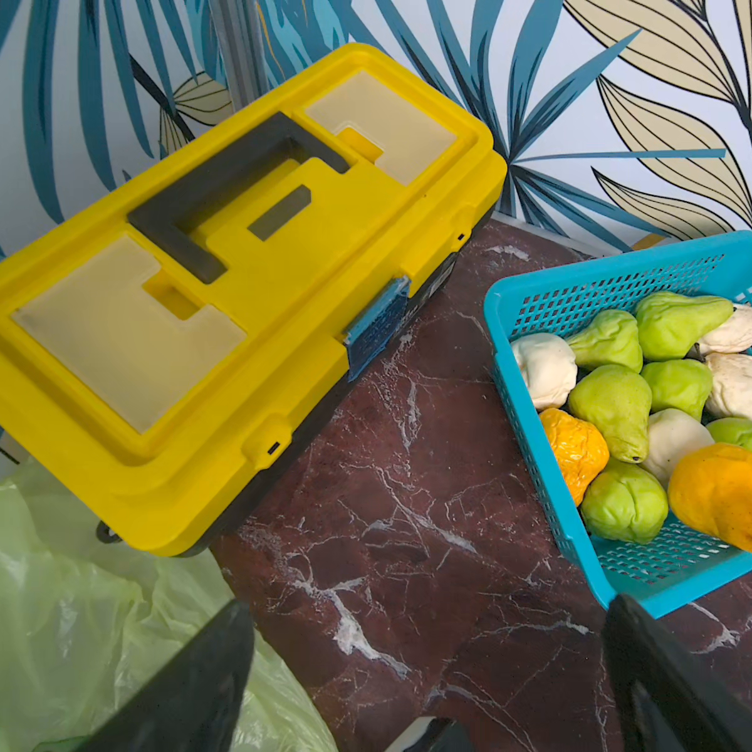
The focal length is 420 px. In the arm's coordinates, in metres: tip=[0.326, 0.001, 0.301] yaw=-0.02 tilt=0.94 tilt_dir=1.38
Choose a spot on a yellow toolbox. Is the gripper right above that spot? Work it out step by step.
Yellow toolbox: pixel (219, 292)
Where the gripper would land: (348, 596)
Offset right in the picture ≈ -0.095 m
Offset up in the picture ≈ 0.145 m
Picture right, in the arm's axes = (cos(yaw), sin(yaw)) = (cos(-0.02), sin(-0.02)) = (1.000, -0.020)
Picture up, in the arm's axes = (-sin(yaw), cos(yaw)) = (0.020, 1.000)
Move = offset right × picture right + offset up × picture up = -0.095 × (1.000, -0.020) + 0.145 × (0.020, 1.000) = (-0.092, 0.147) m
Goal = tip + move = (0.326, 0.001) + (-0.092, 0.147) = (0.234, 0.148) m
Distance to move = √((-0.092)² + 0.147²) = 0.173 m
Lined up (within 0.02 m)? 0.173 ≥ 0.02, so no
